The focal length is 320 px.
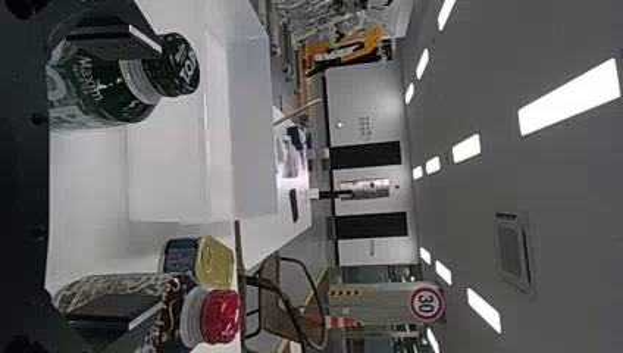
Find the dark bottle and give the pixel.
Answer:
(110,81)

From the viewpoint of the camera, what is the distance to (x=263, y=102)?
1.871ft

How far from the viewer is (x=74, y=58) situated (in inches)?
7.07

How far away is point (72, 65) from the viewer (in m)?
0.180

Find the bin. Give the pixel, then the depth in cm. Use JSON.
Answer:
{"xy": [174, 172], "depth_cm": 30.7}

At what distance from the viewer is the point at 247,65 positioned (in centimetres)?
57.9
